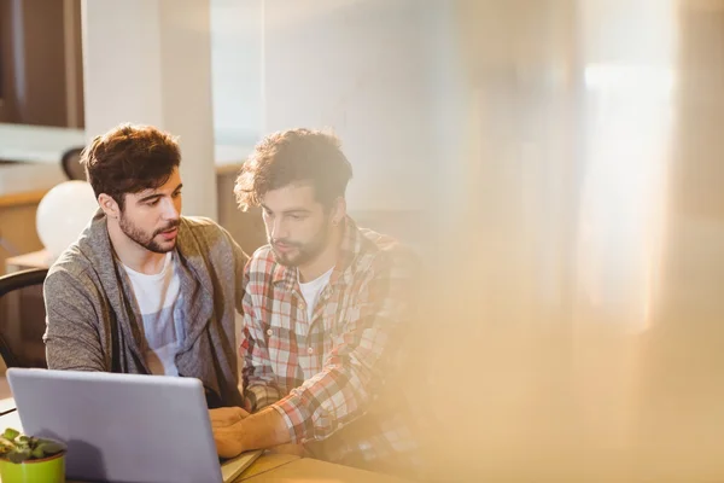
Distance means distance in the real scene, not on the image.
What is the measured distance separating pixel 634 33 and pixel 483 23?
0.25 metres

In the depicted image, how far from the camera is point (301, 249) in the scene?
1.86m

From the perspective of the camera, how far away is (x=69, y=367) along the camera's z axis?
185 centimetres

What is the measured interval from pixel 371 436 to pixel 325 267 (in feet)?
1.08

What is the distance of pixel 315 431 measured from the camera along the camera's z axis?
1839mm

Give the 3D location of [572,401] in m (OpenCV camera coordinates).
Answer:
(0.36, 0.27, 1.71)

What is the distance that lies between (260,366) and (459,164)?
0.57 meters

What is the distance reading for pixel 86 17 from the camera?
6.99ft

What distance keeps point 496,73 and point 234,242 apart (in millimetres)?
635

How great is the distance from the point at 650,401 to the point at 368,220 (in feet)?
1.92

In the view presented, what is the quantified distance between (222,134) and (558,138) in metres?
0.66

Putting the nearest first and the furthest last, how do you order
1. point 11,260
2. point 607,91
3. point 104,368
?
point 607,91, point 104,368, point 11,260

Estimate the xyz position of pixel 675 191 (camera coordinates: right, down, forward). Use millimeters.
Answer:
(501, -80, 1589)

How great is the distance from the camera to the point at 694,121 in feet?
5.14

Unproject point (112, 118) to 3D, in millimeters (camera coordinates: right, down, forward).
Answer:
(-529, -260, 2109)

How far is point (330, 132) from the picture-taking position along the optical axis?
71.5 inches

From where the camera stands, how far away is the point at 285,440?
1802mm

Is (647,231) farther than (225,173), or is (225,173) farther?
(225,173)

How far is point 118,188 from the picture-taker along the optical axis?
1.88 meters

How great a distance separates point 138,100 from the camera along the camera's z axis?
208 cm

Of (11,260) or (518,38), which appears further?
(11,260)

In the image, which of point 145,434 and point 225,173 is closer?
point 145,434

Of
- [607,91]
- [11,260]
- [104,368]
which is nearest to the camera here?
[607,91]
